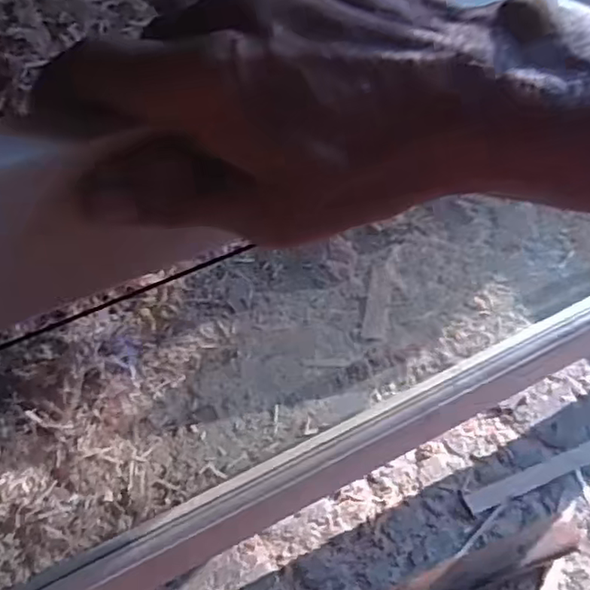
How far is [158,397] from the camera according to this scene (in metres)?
0.588

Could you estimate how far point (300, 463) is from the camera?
451mm

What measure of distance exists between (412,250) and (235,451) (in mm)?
434

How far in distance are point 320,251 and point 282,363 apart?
6.11 inches

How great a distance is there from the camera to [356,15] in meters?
0.190

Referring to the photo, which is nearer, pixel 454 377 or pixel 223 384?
pixel 454 377

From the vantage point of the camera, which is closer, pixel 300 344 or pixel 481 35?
pixel 481 35

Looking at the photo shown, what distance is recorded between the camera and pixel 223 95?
0.588 ft

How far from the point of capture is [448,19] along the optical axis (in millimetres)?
196

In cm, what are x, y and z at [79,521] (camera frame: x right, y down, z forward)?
(-19.3, 20.4, 50.4)

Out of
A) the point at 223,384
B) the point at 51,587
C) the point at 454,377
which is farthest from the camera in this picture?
the point at 223,384

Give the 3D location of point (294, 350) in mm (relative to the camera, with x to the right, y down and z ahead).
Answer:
(-2, 62, 653)

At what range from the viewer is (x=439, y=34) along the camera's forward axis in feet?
0.625

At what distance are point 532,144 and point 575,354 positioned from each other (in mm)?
468

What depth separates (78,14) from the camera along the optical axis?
2.072ft

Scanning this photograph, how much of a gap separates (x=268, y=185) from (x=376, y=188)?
0.109 ft

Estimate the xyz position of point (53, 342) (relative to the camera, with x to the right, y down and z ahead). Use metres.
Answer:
(-0.227, 0.045, 0.538)

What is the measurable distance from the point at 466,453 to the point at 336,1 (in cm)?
52.0

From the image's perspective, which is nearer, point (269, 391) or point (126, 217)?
point (126, 217)

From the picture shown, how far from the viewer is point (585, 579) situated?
56.2cm

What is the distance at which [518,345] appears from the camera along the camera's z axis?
0.534 metres

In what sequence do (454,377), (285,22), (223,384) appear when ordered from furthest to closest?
(223,384), (454,377), (285,22)

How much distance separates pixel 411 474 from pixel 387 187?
1.532 ft
